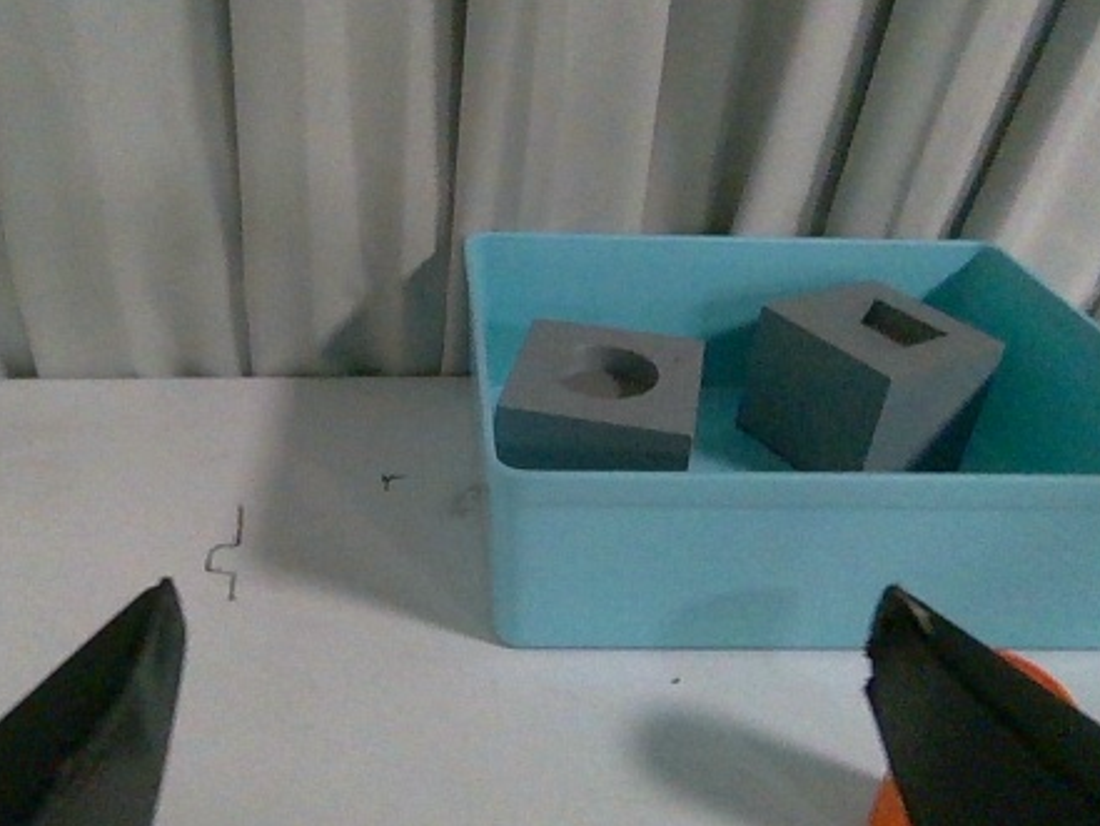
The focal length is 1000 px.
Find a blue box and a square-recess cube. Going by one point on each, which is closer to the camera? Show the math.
Blue box: pixel (794, 545), depth ≈ 40.0 cm
Square-recess cube: pixel (866, 378), depth ≈ 49.2 cm
Depths: 40.0 < 49.2
Answer: blue box
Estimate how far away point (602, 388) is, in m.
0.485
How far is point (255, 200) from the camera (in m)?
0.559
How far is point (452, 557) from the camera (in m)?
0.494
